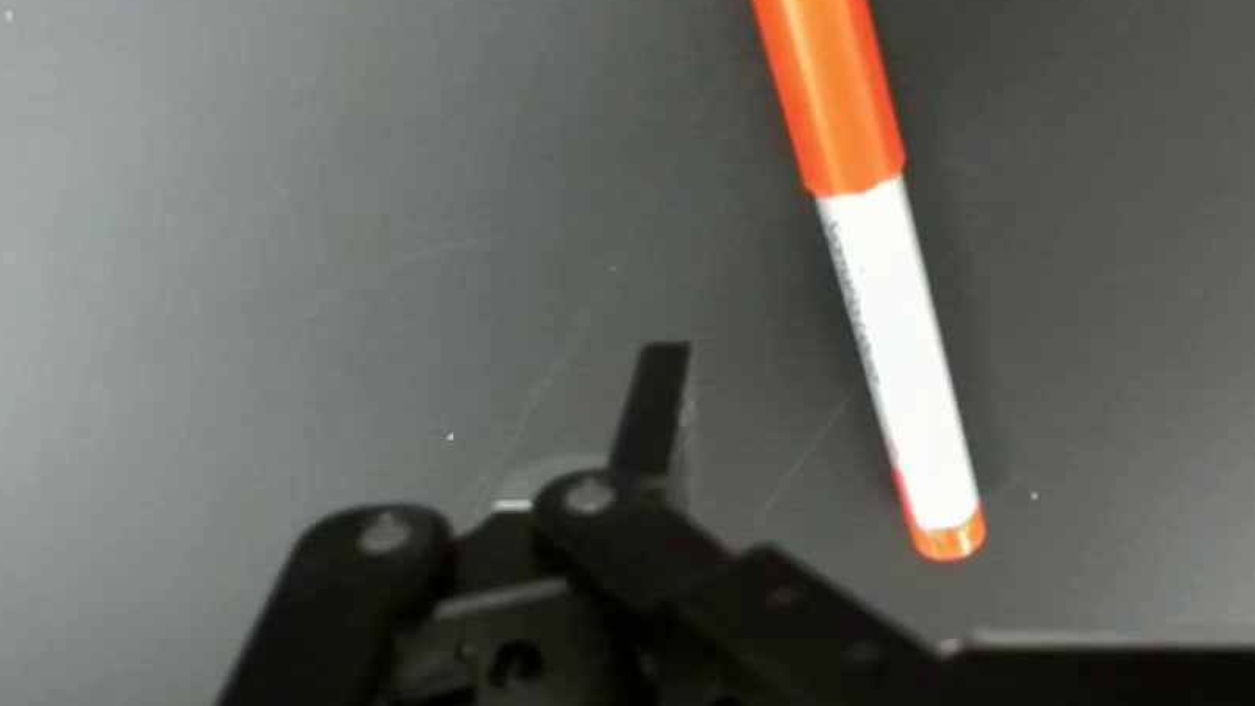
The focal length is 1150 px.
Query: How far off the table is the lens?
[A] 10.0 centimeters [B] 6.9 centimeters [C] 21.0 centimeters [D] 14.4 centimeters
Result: C
